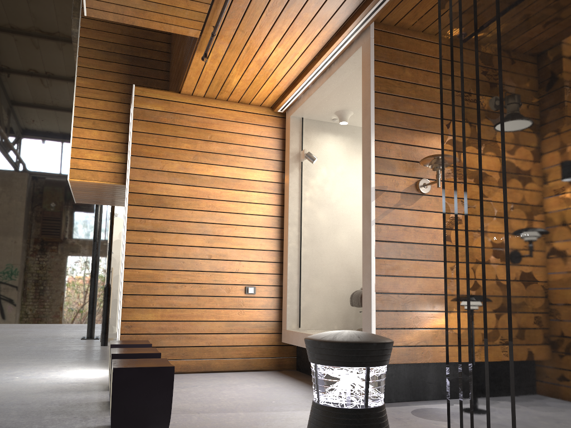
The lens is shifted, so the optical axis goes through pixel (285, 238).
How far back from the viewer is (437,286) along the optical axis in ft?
13.0

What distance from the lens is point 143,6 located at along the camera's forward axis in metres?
3.89

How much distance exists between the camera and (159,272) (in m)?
5.22

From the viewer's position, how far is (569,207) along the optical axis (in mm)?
1211

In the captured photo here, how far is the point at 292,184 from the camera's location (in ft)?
18.6

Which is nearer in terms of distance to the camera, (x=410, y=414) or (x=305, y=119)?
(x=410, y=414)

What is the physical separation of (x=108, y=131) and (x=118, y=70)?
848 mm

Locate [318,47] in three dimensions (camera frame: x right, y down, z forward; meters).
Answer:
(0.30, -1.73, 4.46)

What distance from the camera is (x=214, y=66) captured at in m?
4.87

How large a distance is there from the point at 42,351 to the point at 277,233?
3996mm

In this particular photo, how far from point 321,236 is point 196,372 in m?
2.05

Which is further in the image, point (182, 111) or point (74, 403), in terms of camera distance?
point (182, 111)

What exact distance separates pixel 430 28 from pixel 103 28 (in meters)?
4.42

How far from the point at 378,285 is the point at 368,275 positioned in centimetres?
11

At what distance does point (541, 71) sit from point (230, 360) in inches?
184

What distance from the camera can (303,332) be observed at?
4.97m

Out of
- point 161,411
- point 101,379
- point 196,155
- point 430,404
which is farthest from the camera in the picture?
point 196,155

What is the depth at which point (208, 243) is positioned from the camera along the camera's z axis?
543 cm

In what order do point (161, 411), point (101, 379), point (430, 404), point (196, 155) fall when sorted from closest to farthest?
1. point (161, 411)
2. point (430, 404)
3. point (101, 379)
4. point (196, 155)

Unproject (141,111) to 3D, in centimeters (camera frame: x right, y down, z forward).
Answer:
(-156, -138, 535)

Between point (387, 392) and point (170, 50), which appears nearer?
point (387, 392)

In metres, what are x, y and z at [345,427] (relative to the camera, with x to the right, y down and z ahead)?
(0.17, 0.52, 1.37)

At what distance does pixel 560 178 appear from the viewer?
1.21 metres
